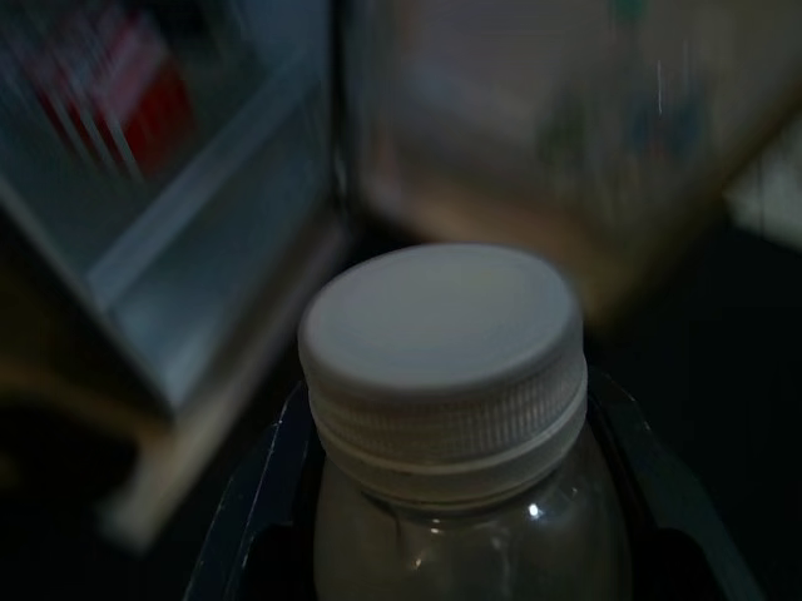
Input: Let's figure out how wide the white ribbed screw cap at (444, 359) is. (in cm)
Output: 3.6 centimetres
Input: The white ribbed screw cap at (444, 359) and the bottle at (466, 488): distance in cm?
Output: 1.6 centimetres
